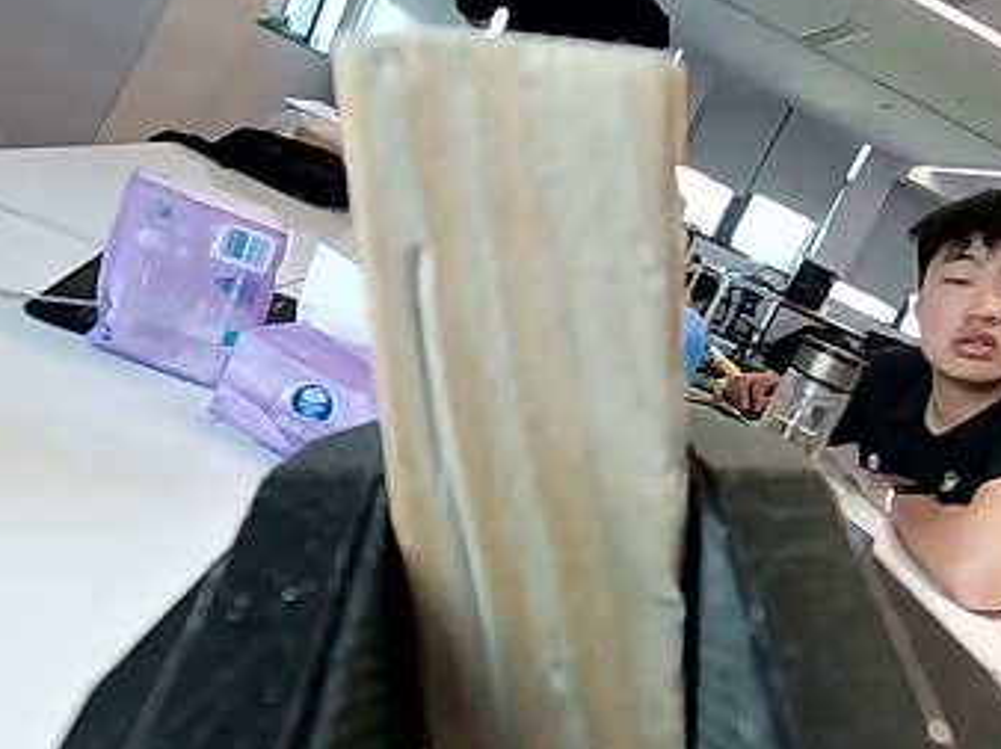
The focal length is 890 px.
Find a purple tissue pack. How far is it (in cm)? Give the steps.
Position in the image: (185, 279)
Opposite edges: (156, 369), (211, 206)
Size in the image = √((211 - 156)² + (369 - 206)²) = 172 px
Physical size ≈ 10.1 cm
Depth = focal length · physical size / size in the image = 890 · 10.1 / 172 = 52.3 cm
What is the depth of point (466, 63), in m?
0.07
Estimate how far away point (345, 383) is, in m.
0.48
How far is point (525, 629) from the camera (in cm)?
7.2
